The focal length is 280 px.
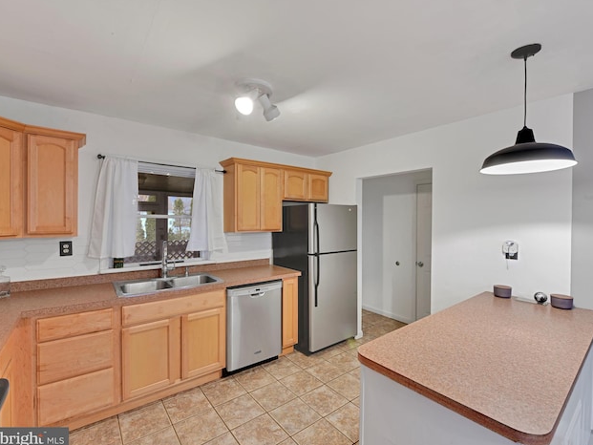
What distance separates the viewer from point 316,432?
2.02m

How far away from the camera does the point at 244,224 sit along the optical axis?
3.15 m

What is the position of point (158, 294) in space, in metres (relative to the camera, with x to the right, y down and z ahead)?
(-1.13, 0.59, 2.31)

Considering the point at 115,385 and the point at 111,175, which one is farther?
the point at 111,175

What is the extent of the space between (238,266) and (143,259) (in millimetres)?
1030

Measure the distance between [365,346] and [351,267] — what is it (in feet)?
6.81

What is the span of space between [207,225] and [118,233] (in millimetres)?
842

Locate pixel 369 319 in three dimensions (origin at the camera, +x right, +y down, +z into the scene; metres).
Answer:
(1.11, 1.48, 4.25)

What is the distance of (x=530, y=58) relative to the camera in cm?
162

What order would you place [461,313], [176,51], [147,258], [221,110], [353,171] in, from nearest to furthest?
[176,51]
[461,313]
[221,110]
[147,258]
[353,171]

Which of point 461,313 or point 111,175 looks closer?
point 461,313

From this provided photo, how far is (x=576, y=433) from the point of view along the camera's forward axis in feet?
4.59

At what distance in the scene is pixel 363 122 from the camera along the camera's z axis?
2687 mm

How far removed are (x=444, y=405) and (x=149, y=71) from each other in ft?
7.63

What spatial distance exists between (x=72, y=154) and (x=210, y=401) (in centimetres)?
229

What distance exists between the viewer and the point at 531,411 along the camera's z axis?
3.07 ft

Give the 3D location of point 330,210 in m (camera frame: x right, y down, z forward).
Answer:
(0.41, -0.14, 3.26)

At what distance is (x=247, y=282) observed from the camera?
2788 millimetres

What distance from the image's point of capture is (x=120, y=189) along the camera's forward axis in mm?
2621

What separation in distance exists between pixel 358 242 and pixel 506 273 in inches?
62.8

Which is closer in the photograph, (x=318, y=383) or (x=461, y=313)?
(x=461, y=313)

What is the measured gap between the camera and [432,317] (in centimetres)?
184

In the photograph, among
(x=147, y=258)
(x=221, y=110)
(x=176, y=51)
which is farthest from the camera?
(x=147, y=258)
